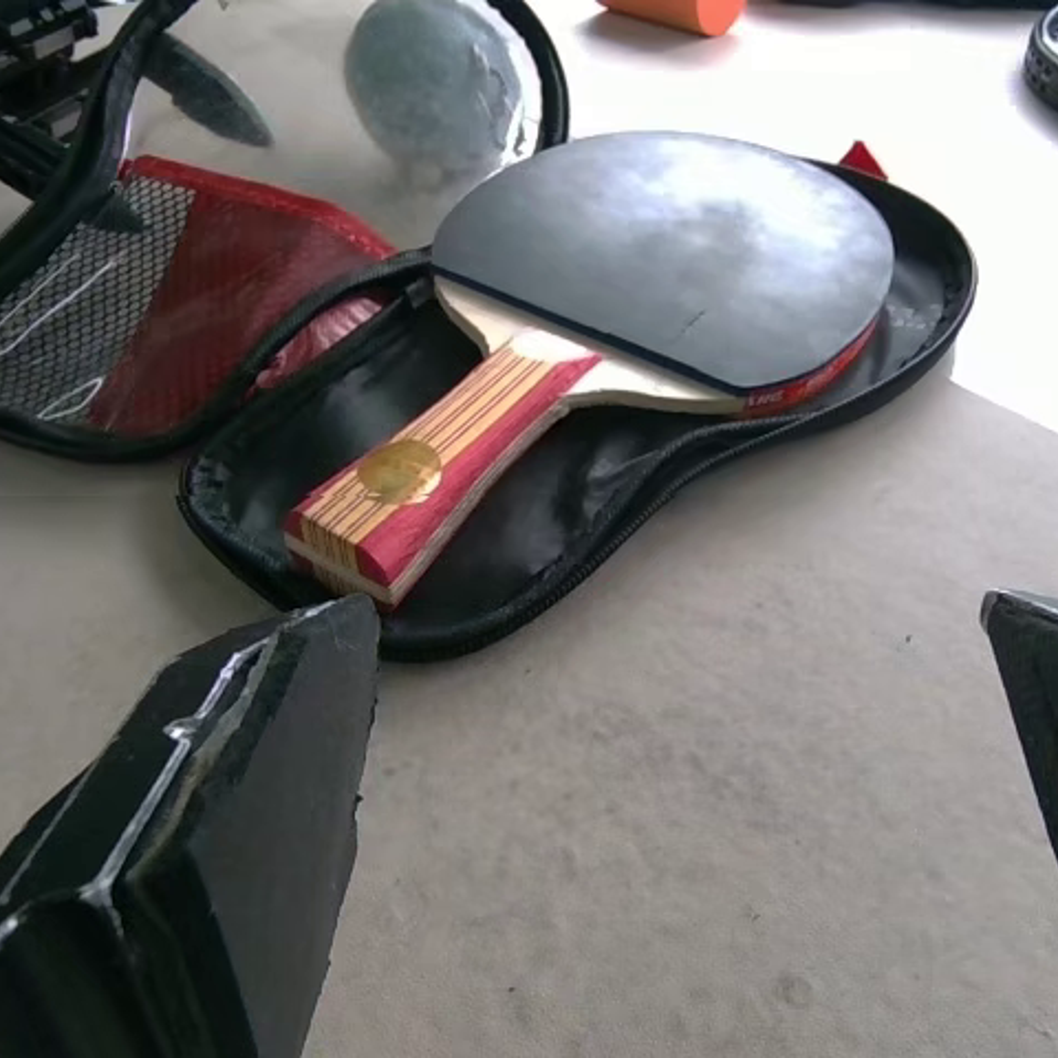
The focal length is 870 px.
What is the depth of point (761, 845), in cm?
15.3
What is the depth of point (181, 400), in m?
0.253
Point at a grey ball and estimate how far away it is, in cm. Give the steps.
Pixel: (428, 67)
Endpoints: (347, 85), (519, 85)
Size in the image = 519 - 347 = 172 px
Real size ≈ 7.0 cm
Depth = focal length * real size / size in the image = 870 * 7.0 / 172 = 35.4 cm
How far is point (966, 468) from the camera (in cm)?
21.6
